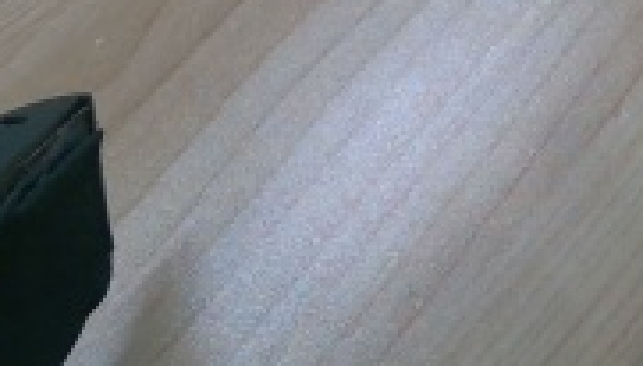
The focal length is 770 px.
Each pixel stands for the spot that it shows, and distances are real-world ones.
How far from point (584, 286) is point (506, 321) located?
14 mm

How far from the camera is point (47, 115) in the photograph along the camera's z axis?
9.1cm

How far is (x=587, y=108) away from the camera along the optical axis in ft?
0.437

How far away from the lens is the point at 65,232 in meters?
0.089

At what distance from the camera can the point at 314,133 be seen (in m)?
0.133

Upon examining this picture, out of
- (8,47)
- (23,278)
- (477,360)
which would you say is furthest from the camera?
(8,47)

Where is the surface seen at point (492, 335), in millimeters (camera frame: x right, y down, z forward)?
(26, 23, 118)

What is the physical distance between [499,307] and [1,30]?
0.329 feet

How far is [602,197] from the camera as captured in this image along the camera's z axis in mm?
127

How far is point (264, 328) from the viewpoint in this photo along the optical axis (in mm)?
120

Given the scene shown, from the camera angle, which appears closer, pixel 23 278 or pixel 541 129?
pixel 23 278

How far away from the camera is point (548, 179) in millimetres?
128

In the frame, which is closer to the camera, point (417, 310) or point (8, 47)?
point (417, 310)

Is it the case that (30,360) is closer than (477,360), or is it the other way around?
(30,360)

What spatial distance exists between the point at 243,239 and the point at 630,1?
85mm

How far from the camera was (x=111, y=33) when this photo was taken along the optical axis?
14.2 centimetres

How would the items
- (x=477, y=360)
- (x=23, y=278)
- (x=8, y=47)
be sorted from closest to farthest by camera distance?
(x=23, y=278)
(x=477, y=360)
(x=8, y=47)

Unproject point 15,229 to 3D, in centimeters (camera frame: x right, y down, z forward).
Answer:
(-3.0, 0.5, 7.8)

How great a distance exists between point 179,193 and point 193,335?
2.4 cm

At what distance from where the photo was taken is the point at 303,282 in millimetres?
123

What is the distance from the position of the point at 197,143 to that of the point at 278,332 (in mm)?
35

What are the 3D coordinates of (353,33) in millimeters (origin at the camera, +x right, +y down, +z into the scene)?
(6, -27, 140)
